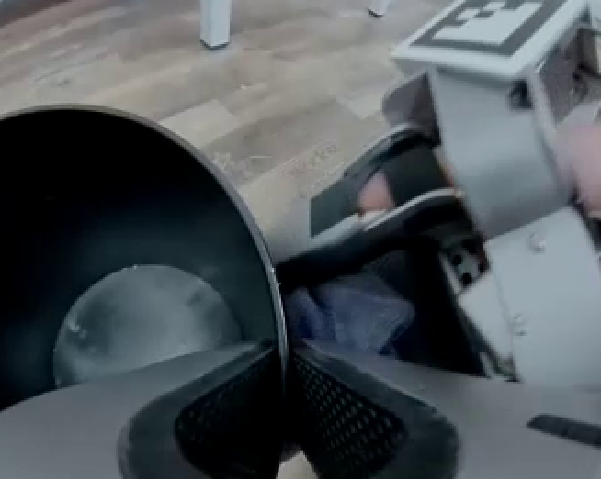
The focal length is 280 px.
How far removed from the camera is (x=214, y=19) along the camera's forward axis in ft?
1.545

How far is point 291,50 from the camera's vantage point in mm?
601

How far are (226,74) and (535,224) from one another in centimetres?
59.6

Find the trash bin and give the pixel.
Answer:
[0, 267]

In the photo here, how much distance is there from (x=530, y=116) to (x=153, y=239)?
0.612 feet

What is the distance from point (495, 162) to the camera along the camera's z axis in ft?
0.259

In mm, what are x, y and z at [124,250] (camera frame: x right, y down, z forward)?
(-108, 9, 152)

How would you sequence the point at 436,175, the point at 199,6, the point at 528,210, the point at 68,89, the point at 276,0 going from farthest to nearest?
the point at 276,0, the point at 199,6, the point at 68,89, the point at 436,175, the point at 528,210

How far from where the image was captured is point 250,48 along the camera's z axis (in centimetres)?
57.0

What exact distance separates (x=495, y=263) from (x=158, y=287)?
0.169 m

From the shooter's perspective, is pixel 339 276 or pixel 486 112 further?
pixel 339 276

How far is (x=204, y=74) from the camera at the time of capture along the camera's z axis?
49.5 centimetres

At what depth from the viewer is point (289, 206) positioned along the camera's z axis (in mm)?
408

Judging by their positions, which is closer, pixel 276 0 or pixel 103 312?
pixel 103 312

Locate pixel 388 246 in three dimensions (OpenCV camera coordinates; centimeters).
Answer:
(4.0, 0.4, 12.4)

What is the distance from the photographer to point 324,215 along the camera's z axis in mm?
123

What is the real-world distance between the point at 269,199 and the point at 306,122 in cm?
19.3

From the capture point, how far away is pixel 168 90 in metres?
0.454
